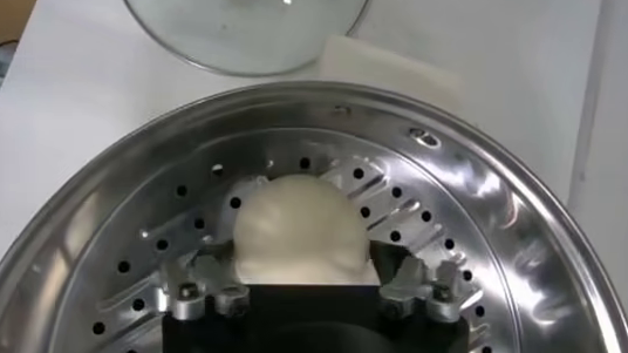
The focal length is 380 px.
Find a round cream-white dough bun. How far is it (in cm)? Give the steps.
Position in the image: (299, 230)
Edge pixels: (234, 229), (366, 229)
Span in pixels = 366 - 234 = 132 px
Actual span: about 8.1 cm
Distance from the camera = focal length * actual span / span in pixels = 380 * 8.1 / 132 = 23.3 cm
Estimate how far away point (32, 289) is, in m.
0.176
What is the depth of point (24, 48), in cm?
38.1
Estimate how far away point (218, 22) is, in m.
0.405
